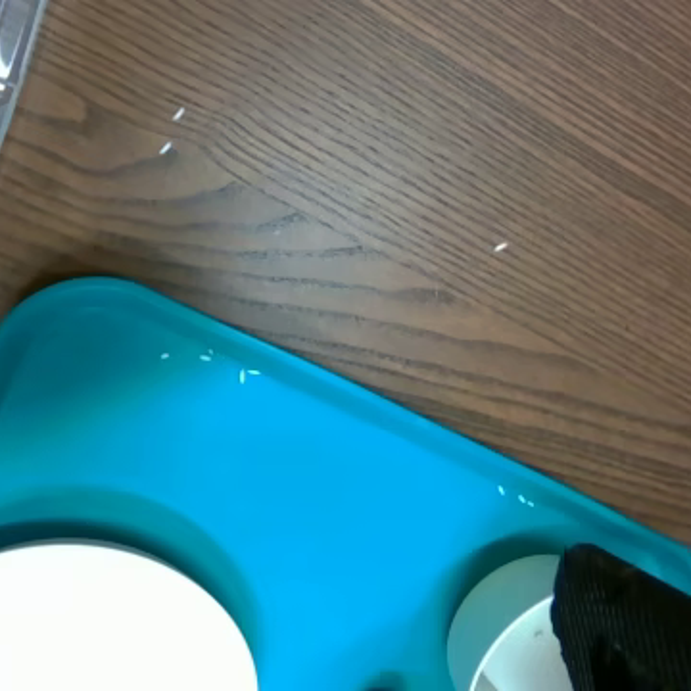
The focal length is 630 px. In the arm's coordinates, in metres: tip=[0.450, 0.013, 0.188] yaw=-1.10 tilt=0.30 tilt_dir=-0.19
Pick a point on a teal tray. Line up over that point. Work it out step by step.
Teal tray: pixel (152, 434)
Spot straight below the gripper: (176, 333)
Offset right in the image ≈ -0.012 m
Offset up in the image ≈ -0.048 m
Image right, in the arm's axes = (cos(yaw), sin(yaw)) = (cos(-1.10), sin(-1.10)) = (0.454, -0.891)
Image up, in the arm's axes = (-sin(yaw), cos(yaw)) = (0.891, 0.454)
Move = offset right * image right + offset up * image up = -0.012 * (0.454, -0.891) + (-0.048) * (0.891, 0.454) = (-0.048, -0.011) m
New position = tip + move = (0.450, 0.013) + (-0.048, -0.011) = (0.402, 0.002) m
Length of the move = sqrt((-0.048)^2 + (-0.011)^2) = 0.049 m
Lined up before moving (within 0.02 m)? 0.049 >= 0.02, so no
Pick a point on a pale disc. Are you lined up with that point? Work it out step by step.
Pale disc: pixel (89, 620)
Spot straight below the gripper: (176, 333)
Offset right in the image ≈ -0.043 m
Offset up in the image ≈ -0.136 m
Image right, in the arm's axes = (cos(yaw), sin(yaw)) = (cos(-1.10), sin(-1.10)) = (0.454, -0.891)
Image up, in the arm's axes = (-sin(yaw), cos(yaw)) = (0.891, 0.454)
Move = offset right * image right + offset up * image up = -0.043 * (0.454, -0.891) + (-0.136) * (0.891, 0.454) = (-0.141, -0.023) m
New position = tip + move = (0.450, 0.013) + (-0.141, -0.023) = (0.309, -0.010) m
Length of the move = sqrt((-0.141)^2 + (-0.023)^2) = 0.143 m
Lined up (within 0.02 m)? 0.143 >= 0.02, so no
